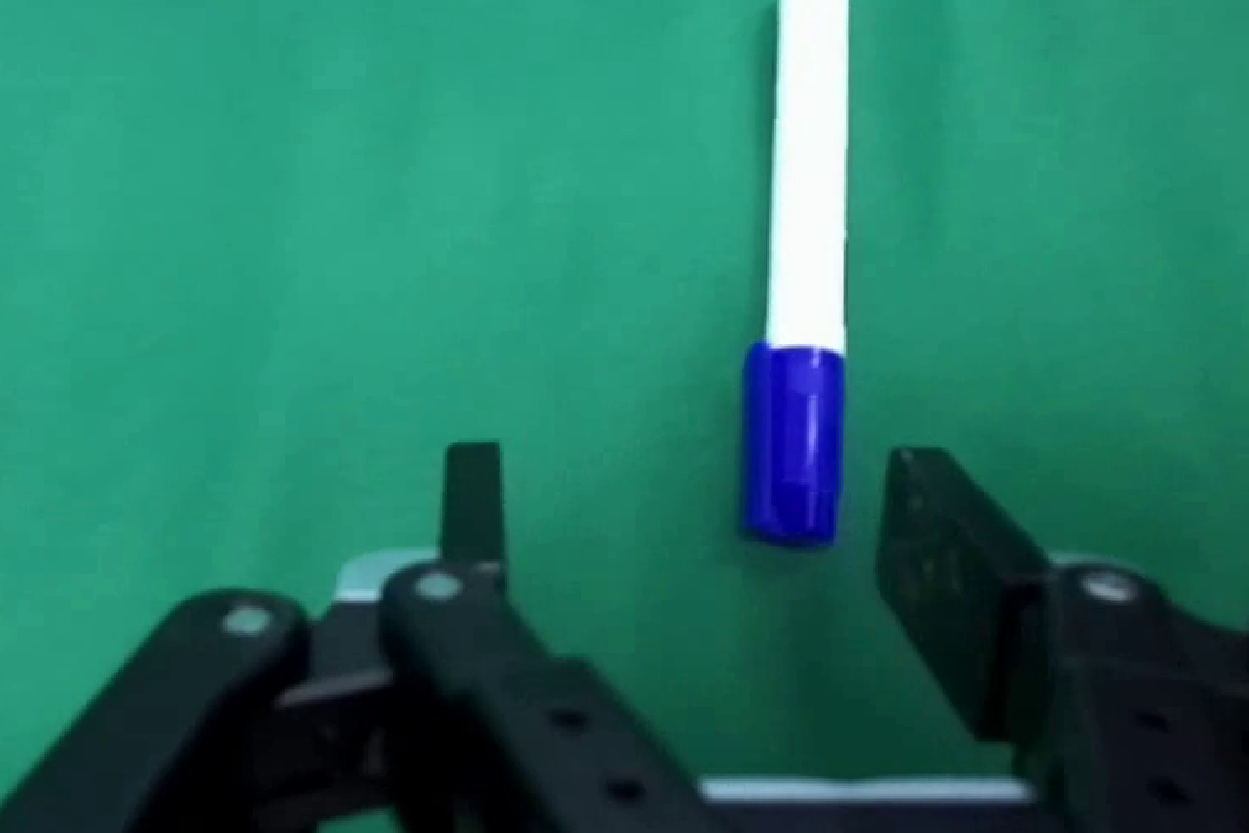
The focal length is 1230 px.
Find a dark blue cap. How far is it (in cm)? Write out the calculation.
Position in the image: (798, 373)
Endpoints: (792, 545), (795, 348)
Size in the image = sqrt((795 - 792)**2 + (545 - 348)**2) = 197 px
True size ~ 3.7 cm
Depth = focal length * true size / size in the image = 1230 * 3.7 / 197 = 23.1 cm
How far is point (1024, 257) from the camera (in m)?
0.268
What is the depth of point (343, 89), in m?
0.259
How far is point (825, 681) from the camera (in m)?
0.233
